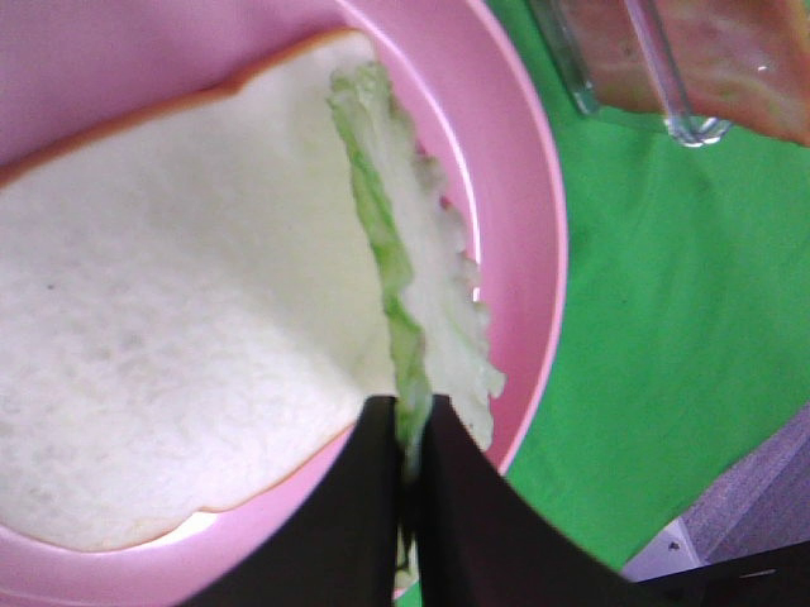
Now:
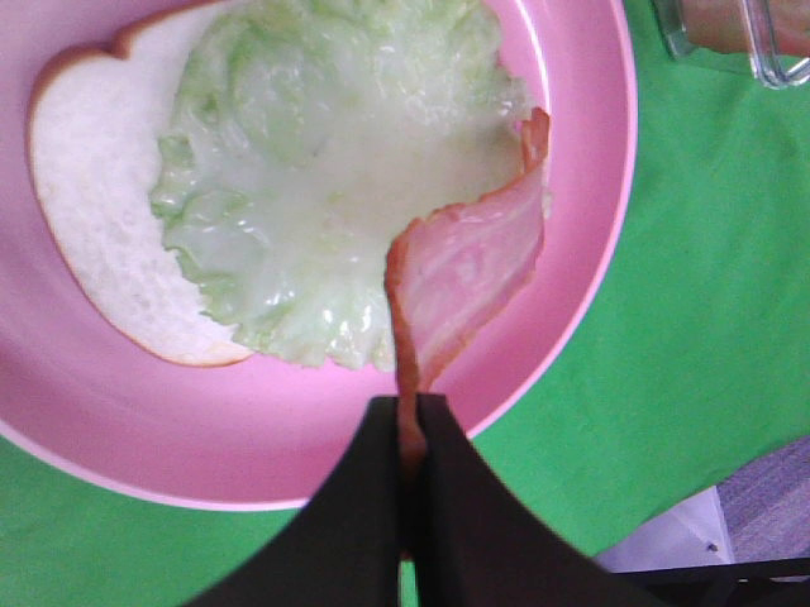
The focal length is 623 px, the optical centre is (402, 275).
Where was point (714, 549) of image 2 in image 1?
[676, 547]
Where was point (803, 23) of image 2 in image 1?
[717, 87]
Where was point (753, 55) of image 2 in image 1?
[667, 115]
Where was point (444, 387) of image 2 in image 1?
hidden
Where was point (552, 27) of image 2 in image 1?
[463, 111]
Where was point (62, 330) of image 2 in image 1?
out of view
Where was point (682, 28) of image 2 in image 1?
[588, 85]
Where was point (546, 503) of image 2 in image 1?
hidden
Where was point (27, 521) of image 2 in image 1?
out of view
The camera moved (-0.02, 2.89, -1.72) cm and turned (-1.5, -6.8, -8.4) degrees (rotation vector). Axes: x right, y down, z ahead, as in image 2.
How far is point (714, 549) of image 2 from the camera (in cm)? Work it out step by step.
In image 1: (676, 547)
Lens distortion: small
Without the rotation = (676, 547) rotated by (1.5, 6.8, 8.4) degrees = (720, 587)
Shift in y = 587 - 549 = 38 px
Pixels from centre = 587 - 275 = 312 px
Depth = (focal length × move down - pixels from centre × move ahead) / shift = (623 × 2.89 - 312 × (-1.72)) / 38 = (1800.47 - (-536.64)) / 38 = 2337.11 / 38 = 61.5 cm
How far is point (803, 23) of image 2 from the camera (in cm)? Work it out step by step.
In image 1: (717, 87)
Lens distortion: small
Without the rotation = (717, 87) rotated by (1.5, 6.8, 8.4) degrees = (847, 112)
Shift in y = 112 - 23 = 89 px
Pixels from centre = 112 - 275 = -163 px
Depth = (focal length × move down - pixels from centre × move ahead) / shift = (623 × 2.89 - (-163) × (-1.72)) / 89 = (1800.47 - 280.36) / 89 = 1520.11 / 89 = 17.1 cm
